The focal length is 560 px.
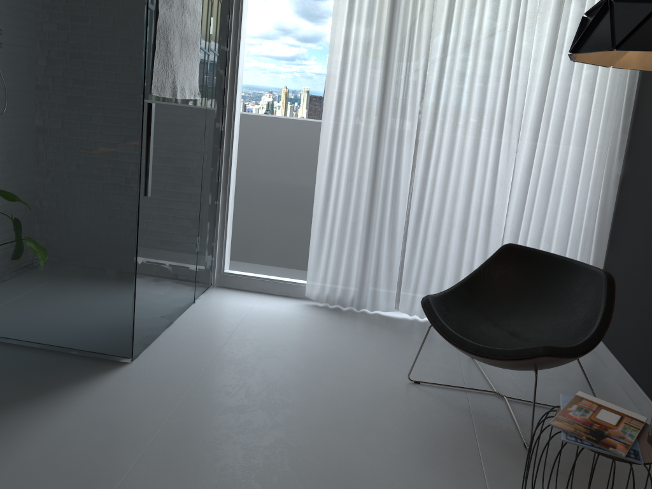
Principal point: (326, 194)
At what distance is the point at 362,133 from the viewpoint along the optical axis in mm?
3590

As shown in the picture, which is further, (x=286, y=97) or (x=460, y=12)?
(x=286, y=97)

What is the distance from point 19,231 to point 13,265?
0.51m

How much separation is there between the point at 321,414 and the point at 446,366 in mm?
894

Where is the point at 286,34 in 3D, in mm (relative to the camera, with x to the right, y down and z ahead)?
(-255, -1038, 3659)

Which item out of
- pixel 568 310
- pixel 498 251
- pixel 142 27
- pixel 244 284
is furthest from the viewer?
pixel 244 284

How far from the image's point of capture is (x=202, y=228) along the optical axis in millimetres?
3574

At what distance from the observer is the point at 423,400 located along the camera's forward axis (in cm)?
269

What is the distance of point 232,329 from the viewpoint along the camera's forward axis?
3267mm

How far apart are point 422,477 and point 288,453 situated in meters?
0.52

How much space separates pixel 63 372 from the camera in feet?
8.59

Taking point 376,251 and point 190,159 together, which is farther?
point 376,251

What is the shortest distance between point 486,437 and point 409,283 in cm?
132

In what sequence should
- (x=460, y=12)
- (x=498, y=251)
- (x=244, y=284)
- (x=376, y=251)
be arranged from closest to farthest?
(x=498, y=251) < (x=460, y=12) < (x=376, y=251) < (x=244, y=284)

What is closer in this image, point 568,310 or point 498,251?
point 568,310

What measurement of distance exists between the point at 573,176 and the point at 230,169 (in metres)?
2.19

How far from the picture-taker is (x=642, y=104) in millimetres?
3211

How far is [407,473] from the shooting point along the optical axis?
2148 mm

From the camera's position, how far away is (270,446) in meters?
2.23

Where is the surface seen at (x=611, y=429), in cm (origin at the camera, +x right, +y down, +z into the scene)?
(89, 73, 176)

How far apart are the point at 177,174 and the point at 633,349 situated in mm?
2597

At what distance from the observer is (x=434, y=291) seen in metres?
3.68

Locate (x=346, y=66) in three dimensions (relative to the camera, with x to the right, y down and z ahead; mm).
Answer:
(129, -797, 3506)
